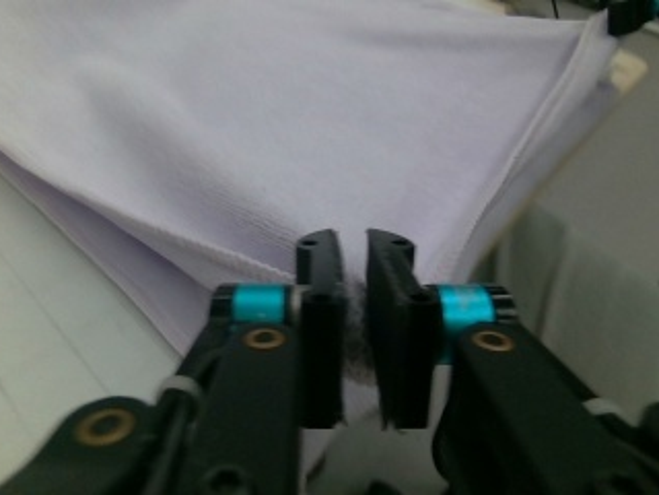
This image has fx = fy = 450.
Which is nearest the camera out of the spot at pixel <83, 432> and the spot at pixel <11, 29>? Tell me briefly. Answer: That's the spot at pixel <83, 432>.
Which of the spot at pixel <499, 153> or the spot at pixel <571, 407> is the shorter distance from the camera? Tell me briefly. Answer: The nearer one is the spot at pixel <571, 407>.
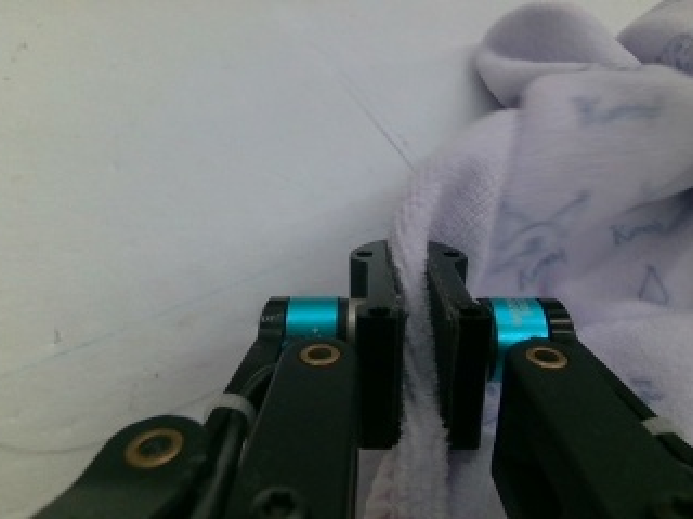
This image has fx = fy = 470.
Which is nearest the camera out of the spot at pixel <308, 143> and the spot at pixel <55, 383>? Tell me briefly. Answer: That's the spot at pixel <55, 383>.
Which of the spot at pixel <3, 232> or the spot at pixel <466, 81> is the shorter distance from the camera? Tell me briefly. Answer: The nearer one is the spot at pixel <3, 232>.
